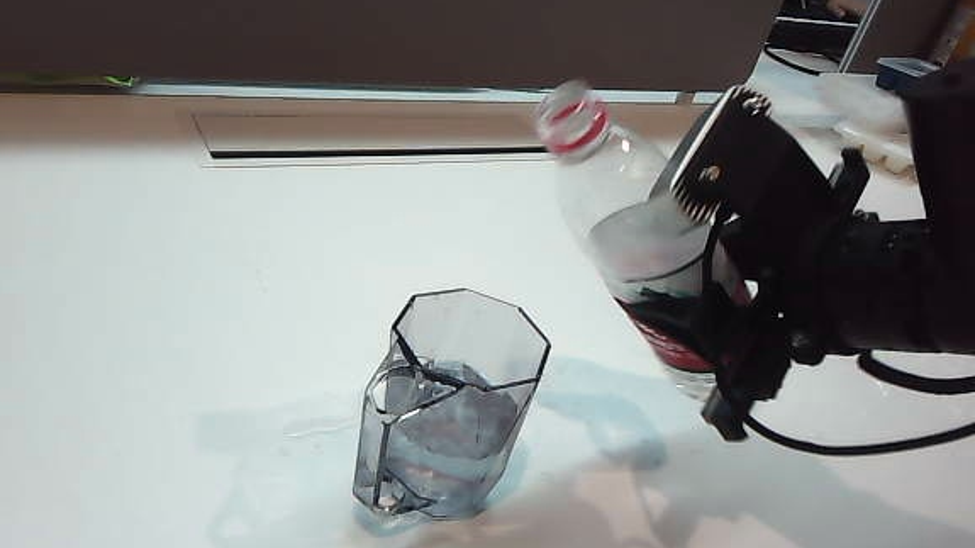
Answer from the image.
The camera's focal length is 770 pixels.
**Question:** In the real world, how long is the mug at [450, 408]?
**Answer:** 12.3 cm

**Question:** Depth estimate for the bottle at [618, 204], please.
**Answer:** 36.1 cm

